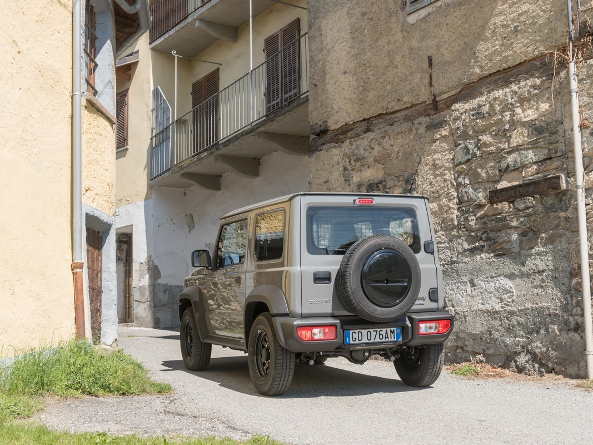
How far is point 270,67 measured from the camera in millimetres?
13893

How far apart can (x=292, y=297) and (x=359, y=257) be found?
0.68 meters

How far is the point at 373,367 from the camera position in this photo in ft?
27.7

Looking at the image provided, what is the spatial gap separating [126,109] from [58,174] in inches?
428

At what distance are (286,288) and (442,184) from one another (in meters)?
3.27

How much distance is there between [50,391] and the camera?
6.07 meters

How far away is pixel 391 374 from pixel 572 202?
2.67 meters

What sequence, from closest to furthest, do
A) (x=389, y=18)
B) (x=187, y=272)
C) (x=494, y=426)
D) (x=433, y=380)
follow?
1. (x=494, y=426)
2. (x=433, y=380)
3. (x=389, y=18)
4. (x=187, y=272)

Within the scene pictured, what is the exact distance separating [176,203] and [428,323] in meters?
11.7

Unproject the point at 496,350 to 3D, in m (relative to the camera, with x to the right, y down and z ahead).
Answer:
(2.22, 1.41, 7.72)

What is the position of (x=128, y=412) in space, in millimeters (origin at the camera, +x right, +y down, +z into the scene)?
(-1316, 1483, 5491)

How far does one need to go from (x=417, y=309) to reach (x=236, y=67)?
1053cm

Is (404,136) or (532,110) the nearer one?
(532,110)

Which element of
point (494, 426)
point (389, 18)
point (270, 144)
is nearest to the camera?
point (494, 426)

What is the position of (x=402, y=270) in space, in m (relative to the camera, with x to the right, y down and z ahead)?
(0.92, 0.41, 6.05)

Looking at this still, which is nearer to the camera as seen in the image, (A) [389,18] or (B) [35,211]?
(B) [35,211]

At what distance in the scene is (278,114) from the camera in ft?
39.4

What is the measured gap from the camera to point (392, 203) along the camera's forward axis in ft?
21.4

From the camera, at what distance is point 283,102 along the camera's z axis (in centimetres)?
1320

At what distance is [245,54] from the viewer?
50.7ft

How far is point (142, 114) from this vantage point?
56.8 ft

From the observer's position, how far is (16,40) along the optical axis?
677 centimetres

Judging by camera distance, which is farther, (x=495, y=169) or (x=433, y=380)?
(x=495, y=169)
